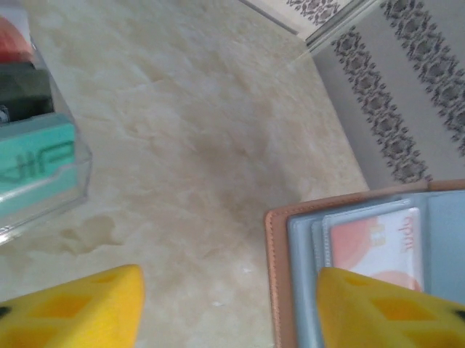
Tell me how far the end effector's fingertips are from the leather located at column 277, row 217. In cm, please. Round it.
6

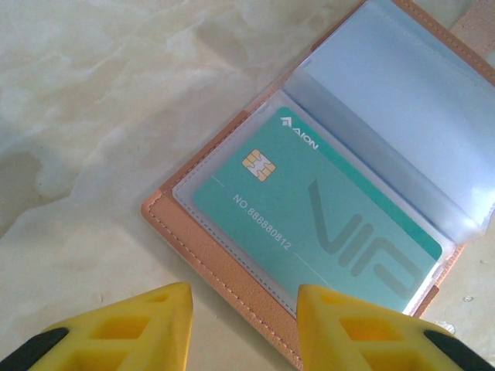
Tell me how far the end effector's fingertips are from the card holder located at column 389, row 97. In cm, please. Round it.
10

